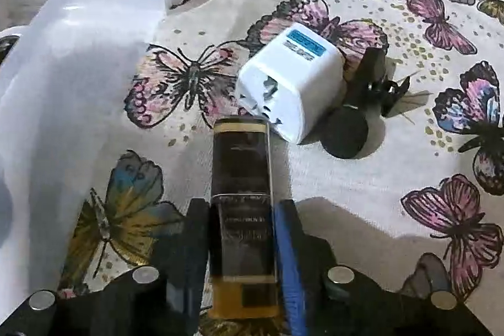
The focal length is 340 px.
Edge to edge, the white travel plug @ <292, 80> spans 3.6cm.
